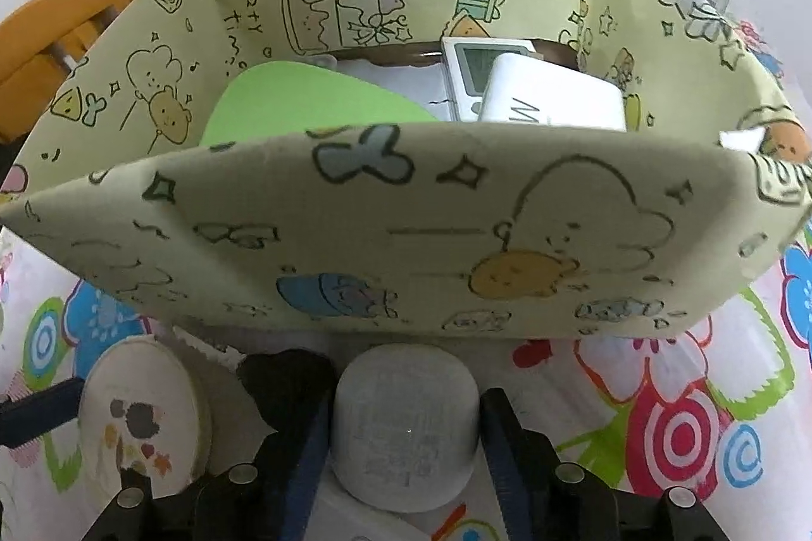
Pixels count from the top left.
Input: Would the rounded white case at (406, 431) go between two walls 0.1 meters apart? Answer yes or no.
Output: yes
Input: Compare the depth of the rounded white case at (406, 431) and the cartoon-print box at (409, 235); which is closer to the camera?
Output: The cartoon-print box sits closer.
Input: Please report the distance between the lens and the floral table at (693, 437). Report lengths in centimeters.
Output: Depth: 11.2 centimeters.
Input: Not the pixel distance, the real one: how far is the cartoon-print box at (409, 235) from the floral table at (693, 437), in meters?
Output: roughly 0.136 meters
